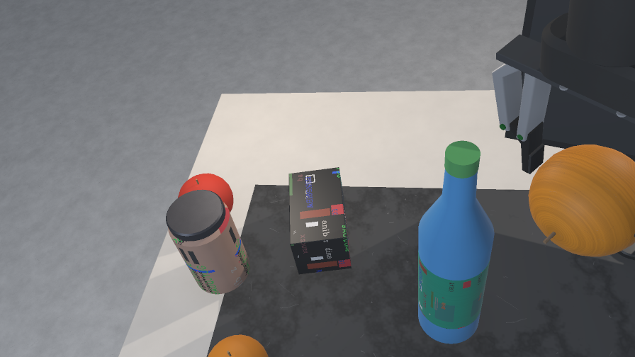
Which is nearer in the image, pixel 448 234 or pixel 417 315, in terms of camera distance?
pixel 448 234

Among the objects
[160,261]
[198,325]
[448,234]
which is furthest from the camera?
[160,261]

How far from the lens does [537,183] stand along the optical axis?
376 millimetres

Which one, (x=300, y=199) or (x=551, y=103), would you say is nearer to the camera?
(x=551, y=103)

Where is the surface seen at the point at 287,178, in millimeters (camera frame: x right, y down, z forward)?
(-50, 1, 896)

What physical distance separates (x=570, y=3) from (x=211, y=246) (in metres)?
0.52

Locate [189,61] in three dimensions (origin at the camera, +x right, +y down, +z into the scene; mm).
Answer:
(-642, -585, 2728)

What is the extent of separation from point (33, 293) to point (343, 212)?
5.248ft

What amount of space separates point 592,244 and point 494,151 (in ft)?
1.76

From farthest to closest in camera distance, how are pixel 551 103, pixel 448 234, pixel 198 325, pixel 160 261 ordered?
pixel 160 261, pixel 198 325, pixel 551 103, pixel 448 234

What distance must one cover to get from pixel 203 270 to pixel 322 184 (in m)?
0.20

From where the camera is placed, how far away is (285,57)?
2641mm

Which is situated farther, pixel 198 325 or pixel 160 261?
pixel 160 261

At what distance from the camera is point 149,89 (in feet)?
8.59

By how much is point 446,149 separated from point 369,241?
0.33 metres

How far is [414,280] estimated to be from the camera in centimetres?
73.9

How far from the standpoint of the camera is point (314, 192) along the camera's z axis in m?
0.77

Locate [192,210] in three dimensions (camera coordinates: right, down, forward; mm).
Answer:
(-158, 41, 686)

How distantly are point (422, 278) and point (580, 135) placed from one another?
29.5cm

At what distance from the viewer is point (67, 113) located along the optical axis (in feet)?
8.46

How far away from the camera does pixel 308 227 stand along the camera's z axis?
729 millimetres

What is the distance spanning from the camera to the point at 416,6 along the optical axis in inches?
109.50

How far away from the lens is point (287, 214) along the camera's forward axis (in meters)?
0.84
